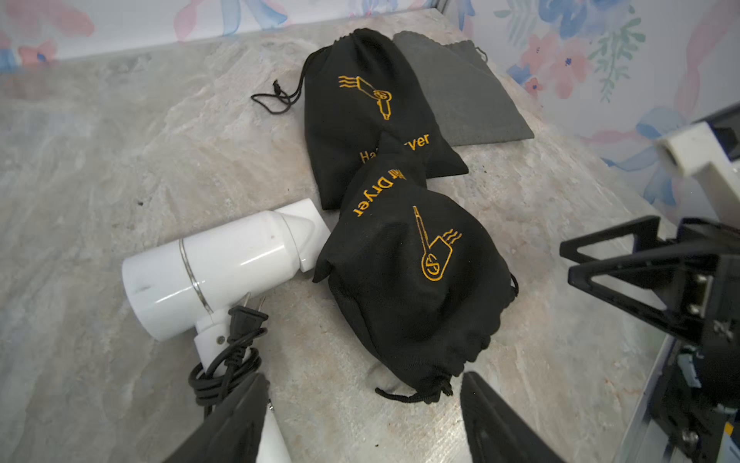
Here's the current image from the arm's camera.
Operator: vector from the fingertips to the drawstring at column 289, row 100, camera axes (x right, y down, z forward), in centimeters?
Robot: -10.7, -23.0, 27.2
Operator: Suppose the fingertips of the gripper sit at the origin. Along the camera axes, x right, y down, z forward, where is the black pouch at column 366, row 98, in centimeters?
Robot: 0.2, -19.9, 20.6
